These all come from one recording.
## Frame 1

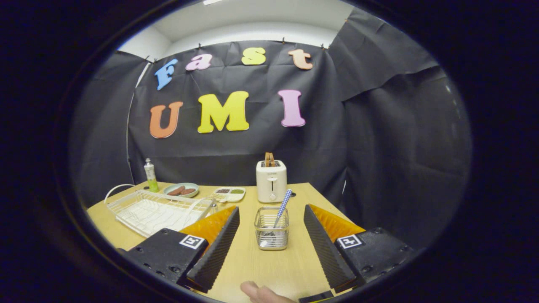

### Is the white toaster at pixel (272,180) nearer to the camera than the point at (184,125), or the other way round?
The white toaster at pixel (272,180)

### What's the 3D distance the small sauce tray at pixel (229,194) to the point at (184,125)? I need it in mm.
Approximately 610 millimeters

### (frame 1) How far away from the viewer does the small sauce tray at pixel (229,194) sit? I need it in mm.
Approximately 589 millimeters

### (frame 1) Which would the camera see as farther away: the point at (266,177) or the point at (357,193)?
The point at (357,193)

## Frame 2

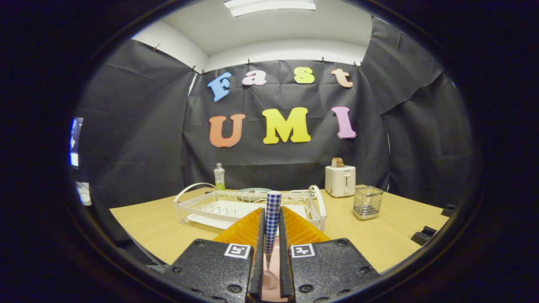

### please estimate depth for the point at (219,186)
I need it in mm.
Approximately 664 millimeters

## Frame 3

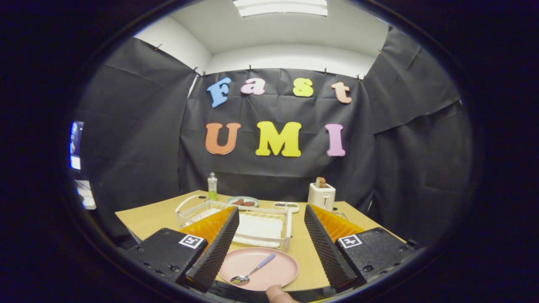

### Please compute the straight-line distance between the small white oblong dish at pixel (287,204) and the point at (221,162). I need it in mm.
Approximately 613 millimeters

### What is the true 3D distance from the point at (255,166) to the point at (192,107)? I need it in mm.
Approximately 863 millimeters

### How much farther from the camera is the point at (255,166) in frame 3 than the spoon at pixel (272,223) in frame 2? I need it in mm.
887 millimeters

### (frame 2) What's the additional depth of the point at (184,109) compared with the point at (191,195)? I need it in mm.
Approximately 366 millimeters

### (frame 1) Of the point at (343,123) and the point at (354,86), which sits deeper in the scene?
The point at (343,123)

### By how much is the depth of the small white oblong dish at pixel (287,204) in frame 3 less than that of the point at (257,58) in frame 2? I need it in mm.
330 millimeters

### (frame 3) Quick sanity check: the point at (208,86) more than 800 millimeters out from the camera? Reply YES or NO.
YES

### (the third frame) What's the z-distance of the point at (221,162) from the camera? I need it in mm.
Approximately 1006 millimeters

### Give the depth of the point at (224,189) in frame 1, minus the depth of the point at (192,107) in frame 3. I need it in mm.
-386 millimeters

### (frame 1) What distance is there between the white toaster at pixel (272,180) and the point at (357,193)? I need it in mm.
Approximately 635 millimeters

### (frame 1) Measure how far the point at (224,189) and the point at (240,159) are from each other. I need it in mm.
Approximately 245 millimeters

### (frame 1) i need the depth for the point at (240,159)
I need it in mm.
Approximately 816 millimeters

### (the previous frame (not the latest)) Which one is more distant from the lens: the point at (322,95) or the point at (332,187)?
The point at (322,95)

